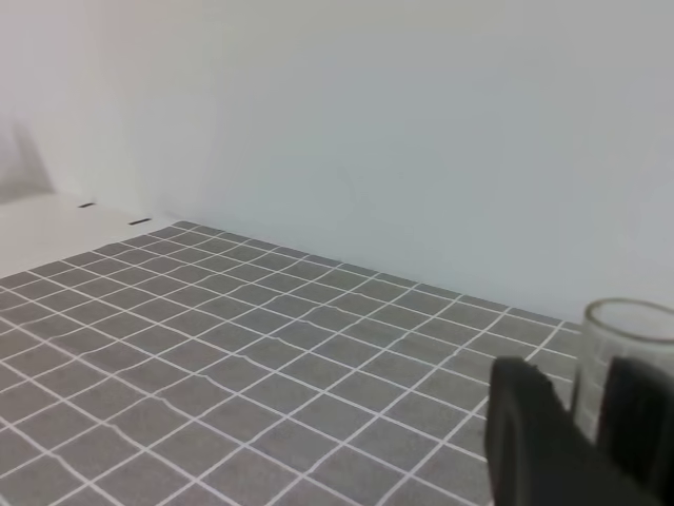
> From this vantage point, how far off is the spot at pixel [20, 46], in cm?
100.5 cm
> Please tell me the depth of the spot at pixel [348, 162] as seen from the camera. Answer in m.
0.653 m
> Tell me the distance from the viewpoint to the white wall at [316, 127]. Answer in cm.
66.5 cm
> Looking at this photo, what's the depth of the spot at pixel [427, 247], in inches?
24.6 in
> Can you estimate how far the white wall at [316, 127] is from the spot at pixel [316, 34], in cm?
8.9 cm
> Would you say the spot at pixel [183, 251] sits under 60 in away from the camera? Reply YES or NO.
YES
